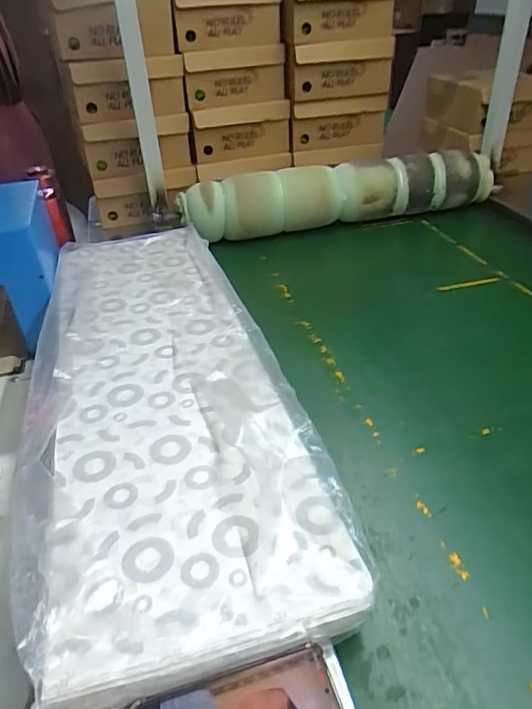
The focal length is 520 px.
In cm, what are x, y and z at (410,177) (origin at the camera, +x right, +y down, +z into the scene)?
(37.1, -45.3, 134.2)

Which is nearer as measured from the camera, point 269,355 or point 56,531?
point 56,531

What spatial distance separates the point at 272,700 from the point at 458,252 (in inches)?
40.31

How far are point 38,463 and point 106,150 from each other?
3.014 feet

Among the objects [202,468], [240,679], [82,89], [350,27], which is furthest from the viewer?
[350,27]

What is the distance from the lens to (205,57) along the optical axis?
129.5cm

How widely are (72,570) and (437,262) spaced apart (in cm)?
96.6

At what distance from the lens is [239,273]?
3.862 ft

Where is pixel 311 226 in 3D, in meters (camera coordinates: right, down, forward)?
(0.117, -0.329, 1.348)

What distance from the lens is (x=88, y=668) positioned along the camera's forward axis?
16.60 inches

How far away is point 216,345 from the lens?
811 millimetres

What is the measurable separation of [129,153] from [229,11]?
0.469 meters

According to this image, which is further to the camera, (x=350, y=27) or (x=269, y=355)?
(x=350, y=27)

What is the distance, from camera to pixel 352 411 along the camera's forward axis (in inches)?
30.16

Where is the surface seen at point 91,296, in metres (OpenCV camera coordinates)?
(-0.314, -0.105, 0.942)

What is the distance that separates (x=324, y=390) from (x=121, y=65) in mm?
924

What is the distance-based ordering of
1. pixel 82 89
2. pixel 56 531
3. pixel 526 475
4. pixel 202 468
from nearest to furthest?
pixel 56 531 < pixel 202 468 < pixel 526 475 < pixel 82 89

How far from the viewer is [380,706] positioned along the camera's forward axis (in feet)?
1.500

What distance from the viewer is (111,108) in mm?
1205

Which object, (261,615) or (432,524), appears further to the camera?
(432,524)

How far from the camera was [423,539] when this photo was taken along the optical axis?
59.1 cm

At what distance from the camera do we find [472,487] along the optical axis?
2.118ft

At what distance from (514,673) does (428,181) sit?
3.764 feet
